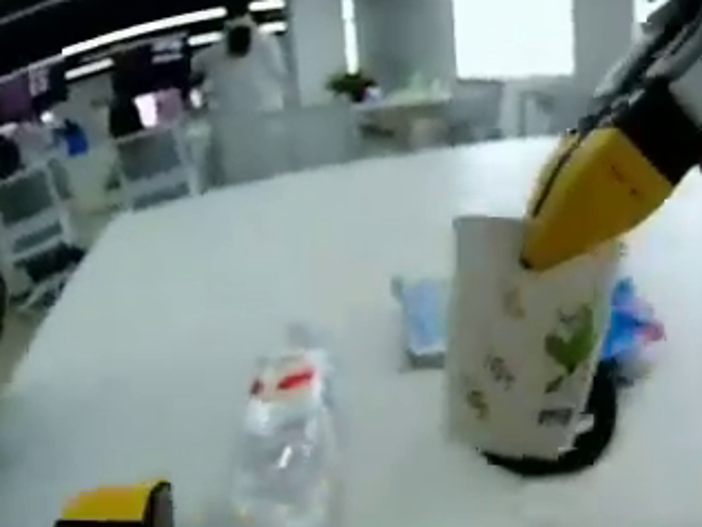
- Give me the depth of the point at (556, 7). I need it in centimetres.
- about 293.5 centimetres
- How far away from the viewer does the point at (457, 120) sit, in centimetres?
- about 325.4 centimetres
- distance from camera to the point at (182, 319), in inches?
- about 19.5 inches
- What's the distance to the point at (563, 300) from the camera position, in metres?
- about 0.137 metres
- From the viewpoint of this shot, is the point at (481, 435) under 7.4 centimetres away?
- no
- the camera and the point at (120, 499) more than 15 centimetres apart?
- no
